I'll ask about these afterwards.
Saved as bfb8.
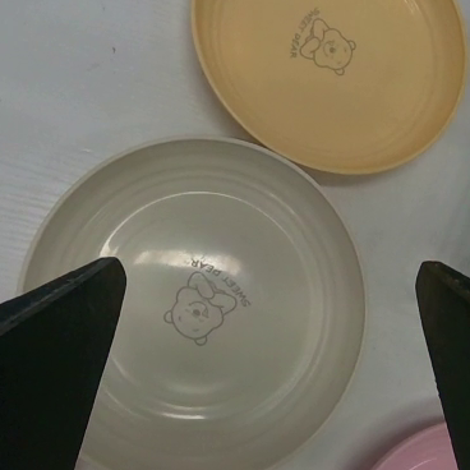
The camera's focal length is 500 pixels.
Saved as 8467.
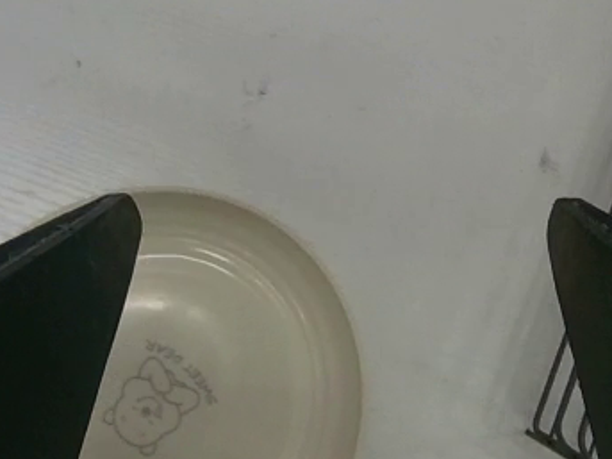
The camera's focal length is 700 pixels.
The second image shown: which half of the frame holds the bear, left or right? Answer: left
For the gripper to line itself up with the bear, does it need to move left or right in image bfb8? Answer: right
